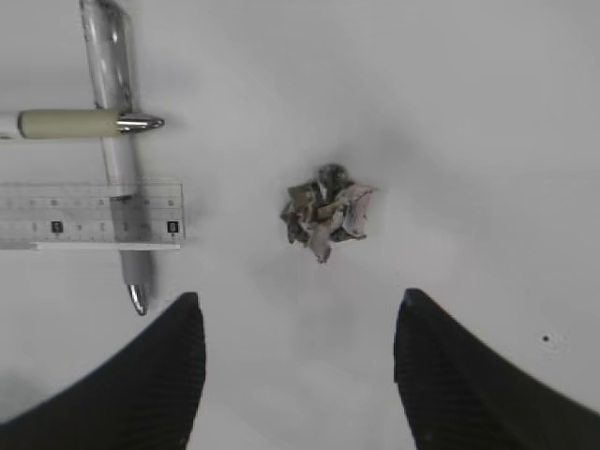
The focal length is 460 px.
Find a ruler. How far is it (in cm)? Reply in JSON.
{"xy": [73, 216], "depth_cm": 20.2}
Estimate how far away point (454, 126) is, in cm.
19.1
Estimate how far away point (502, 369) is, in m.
0.081
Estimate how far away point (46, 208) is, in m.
0.203
